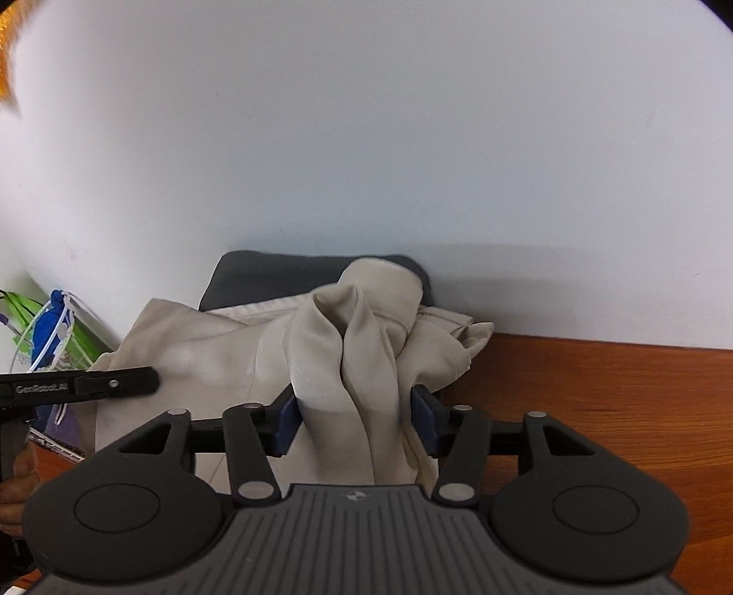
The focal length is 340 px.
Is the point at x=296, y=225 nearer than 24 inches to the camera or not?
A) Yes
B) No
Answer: A
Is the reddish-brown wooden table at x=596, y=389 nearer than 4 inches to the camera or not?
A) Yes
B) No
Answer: B
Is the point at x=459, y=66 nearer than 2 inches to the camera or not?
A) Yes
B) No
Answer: B
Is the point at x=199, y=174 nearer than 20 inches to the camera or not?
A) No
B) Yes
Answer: B
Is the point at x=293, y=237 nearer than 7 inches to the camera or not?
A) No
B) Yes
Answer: A
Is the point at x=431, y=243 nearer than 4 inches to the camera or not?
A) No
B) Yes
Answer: A
